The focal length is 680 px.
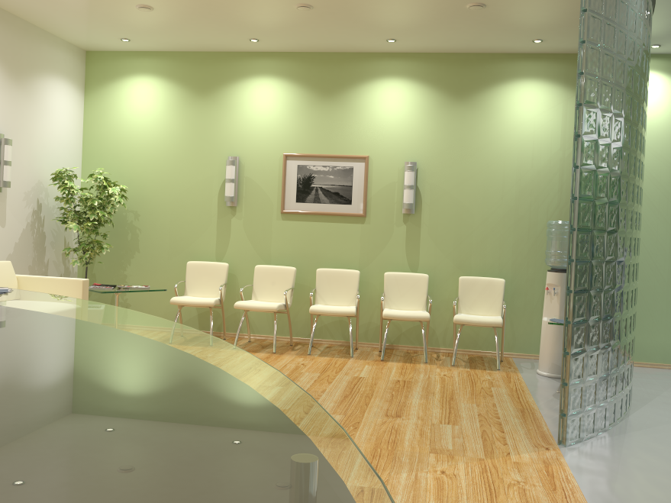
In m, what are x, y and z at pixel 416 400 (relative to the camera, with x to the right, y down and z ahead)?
(0.64, 1.18, 5.40)

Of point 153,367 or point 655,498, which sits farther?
point 655,498

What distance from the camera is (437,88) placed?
7.53 metres

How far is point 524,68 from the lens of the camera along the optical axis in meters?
7.37

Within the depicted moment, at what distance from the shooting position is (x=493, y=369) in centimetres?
675

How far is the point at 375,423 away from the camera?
4.71m

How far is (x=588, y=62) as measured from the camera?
4.31 m

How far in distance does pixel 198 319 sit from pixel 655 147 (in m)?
5.46

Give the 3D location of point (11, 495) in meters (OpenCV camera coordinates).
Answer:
(-0.23, 0.17, 0.49)

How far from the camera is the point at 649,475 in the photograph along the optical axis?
3906 millimetres

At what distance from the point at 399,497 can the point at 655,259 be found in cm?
502

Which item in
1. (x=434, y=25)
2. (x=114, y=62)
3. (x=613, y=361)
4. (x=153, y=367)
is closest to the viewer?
(x=153, y=367)

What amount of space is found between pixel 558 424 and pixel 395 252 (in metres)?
3.18

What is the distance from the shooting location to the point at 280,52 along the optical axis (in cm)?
781

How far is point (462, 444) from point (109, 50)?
6.36 meters

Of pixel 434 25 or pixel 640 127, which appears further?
pixel 434 25

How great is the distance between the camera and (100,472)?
1.77 ft

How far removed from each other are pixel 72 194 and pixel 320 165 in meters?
2.74

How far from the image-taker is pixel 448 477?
147 inches

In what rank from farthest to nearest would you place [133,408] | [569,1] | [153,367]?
[569,1] → [153,367] → [133,408]

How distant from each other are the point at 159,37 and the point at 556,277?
4917mm

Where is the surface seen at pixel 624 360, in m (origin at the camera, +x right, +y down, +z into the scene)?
(2.16, 0.81, 5.05)
